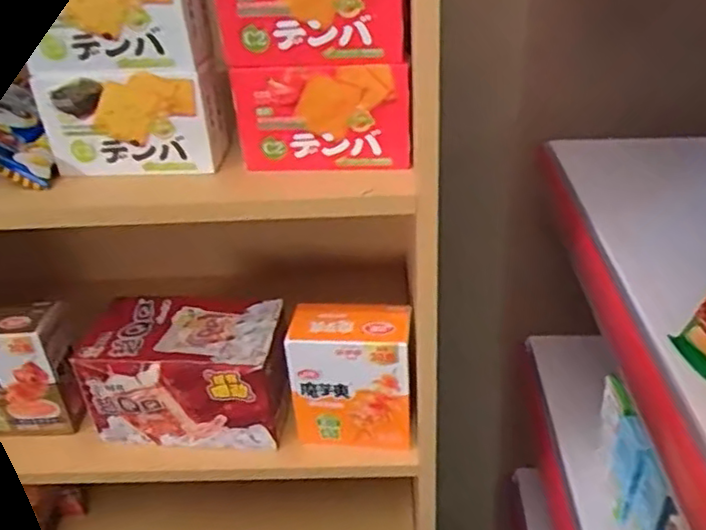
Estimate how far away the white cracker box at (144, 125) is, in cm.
60.9
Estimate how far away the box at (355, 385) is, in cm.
71.4
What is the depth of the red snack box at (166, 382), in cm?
75.6
